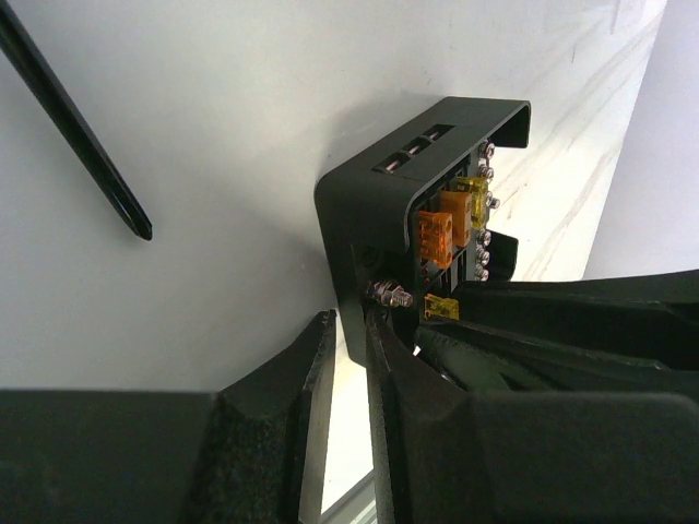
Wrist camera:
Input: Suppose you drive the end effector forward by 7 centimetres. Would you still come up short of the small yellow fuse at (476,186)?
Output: no
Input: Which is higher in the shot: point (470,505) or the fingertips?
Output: The fingertips are higher in the shot.
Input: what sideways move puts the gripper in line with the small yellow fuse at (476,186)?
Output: Approximately 4.9 centimetres right.
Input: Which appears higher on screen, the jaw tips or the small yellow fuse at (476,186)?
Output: In the camera image, the small yellow fuse at (476,186) appears higher than the jaw tips.
